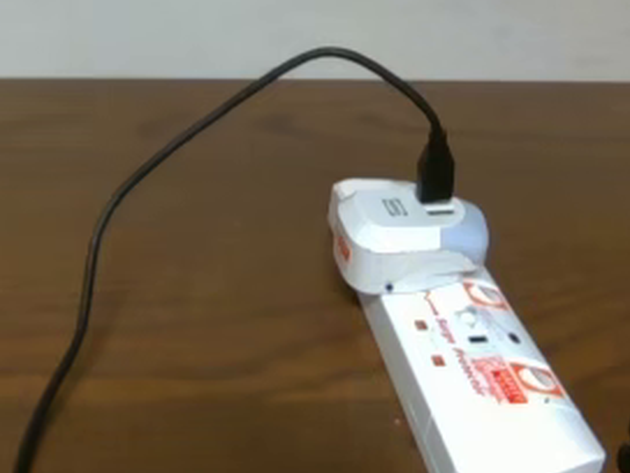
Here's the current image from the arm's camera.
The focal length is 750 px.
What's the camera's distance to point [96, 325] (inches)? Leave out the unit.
14.3
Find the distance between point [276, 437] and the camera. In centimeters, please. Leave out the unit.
32.0
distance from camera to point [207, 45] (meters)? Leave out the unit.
0.606
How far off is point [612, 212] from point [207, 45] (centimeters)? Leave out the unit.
32.9
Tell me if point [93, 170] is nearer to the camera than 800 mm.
yes
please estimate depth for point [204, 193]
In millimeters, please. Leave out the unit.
474
